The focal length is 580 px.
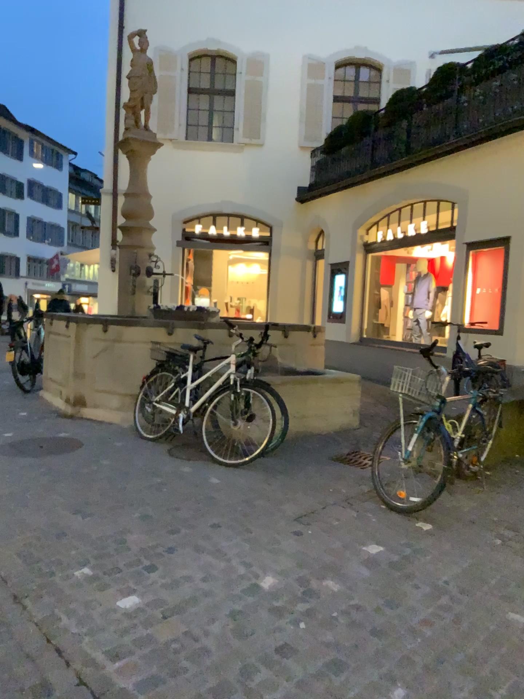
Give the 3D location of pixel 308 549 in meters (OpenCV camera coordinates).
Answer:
(0.26, 1.14, 3.20)

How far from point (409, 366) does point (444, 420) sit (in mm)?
488

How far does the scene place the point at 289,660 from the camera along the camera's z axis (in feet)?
7.33

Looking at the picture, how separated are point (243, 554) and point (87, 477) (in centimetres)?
163

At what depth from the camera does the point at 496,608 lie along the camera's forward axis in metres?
2.61

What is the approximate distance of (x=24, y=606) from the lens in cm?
257

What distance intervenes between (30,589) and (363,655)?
5.06ft

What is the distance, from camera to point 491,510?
150 inches

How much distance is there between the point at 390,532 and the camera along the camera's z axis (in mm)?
3438

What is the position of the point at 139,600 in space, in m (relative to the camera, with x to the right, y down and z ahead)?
(-0.55, 1.17, 2.63)

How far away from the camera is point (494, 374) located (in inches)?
163

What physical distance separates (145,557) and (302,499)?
4.16 ft

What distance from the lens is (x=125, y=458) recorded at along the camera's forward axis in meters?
4.71

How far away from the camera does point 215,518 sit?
3.59 metres

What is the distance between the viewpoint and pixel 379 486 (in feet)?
13.0

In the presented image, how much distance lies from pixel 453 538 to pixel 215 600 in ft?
4.95

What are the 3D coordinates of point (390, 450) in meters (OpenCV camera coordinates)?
(0.89, 0.75, 4.00)
